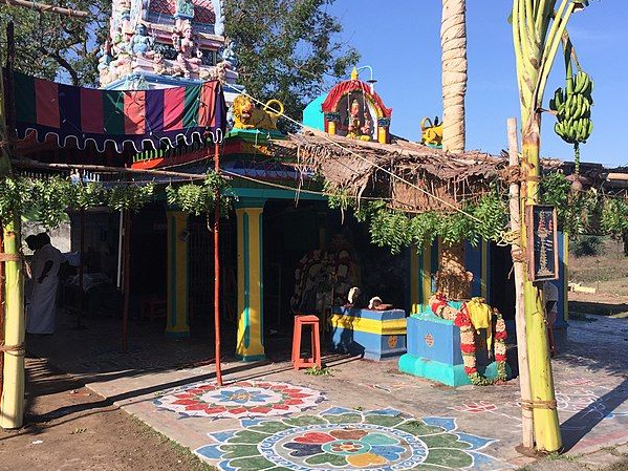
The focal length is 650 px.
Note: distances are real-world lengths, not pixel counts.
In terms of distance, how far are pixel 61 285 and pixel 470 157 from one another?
12.8m

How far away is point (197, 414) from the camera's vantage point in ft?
25.6

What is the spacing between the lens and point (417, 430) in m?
7.23

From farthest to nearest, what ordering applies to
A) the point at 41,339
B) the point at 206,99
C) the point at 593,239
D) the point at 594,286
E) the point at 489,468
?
the point at 593,239 → the point at 594,286 → the point at 41,339 → the point at 206,99 → the point at 489,468

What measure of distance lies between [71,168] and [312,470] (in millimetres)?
4098

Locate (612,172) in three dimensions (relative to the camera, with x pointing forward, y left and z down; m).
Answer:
(8.17, -3.80, -0.80)

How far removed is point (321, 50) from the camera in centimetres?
2514

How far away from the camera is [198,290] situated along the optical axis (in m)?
15.4

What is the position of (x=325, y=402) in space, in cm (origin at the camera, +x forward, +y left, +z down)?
(839, -15, 215)

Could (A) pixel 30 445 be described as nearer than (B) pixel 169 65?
Yes

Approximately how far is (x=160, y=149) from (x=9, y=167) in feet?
10.3

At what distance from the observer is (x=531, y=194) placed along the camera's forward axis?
6150mm

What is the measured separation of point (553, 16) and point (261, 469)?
17.1ft

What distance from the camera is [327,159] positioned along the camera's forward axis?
29.5ft

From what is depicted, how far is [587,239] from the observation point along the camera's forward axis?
3551 centimetres

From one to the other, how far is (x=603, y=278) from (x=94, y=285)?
871 inches

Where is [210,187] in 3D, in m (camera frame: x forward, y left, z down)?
(8.51, 1.36, -0.63)

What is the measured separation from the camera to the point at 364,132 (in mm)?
12685

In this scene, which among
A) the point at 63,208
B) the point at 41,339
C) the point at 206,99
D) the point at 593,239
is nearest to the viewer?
the point at 63,208

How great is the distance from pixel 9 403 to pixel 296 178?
536cm

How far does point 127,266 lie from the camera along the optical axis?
34.4ft

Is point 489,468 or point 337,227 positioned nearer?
point 489,468

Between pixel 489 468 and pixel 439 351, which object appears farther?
pixel 439 351
